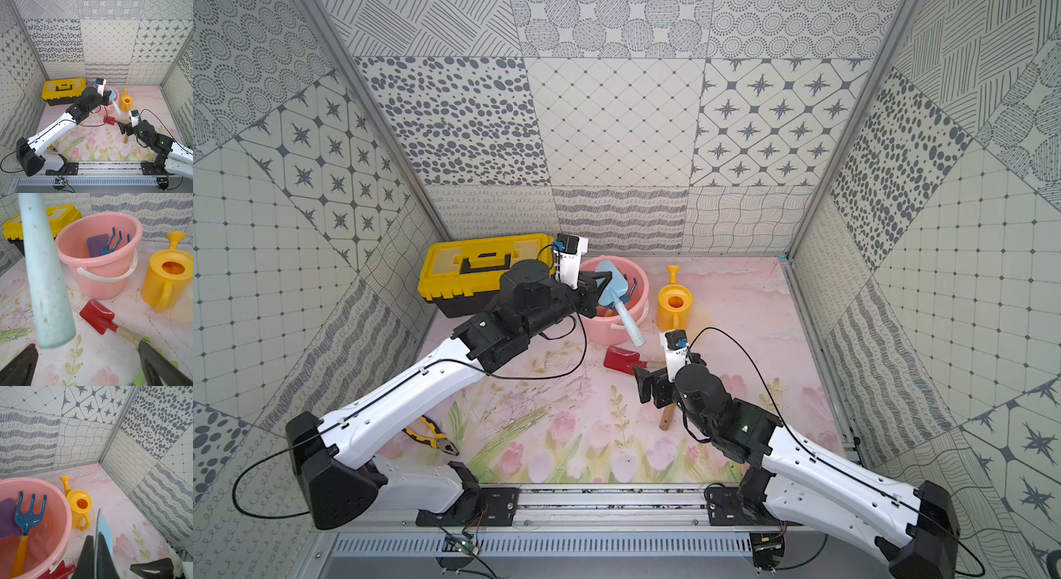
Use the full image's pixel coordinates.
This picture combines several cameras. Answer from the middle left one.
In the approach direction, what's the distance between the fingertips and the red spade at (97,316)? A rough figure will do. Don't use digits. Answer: nineteen centimetres
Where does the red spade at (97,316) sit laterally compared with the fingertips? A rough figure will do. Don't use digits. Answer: three centimetres to the right
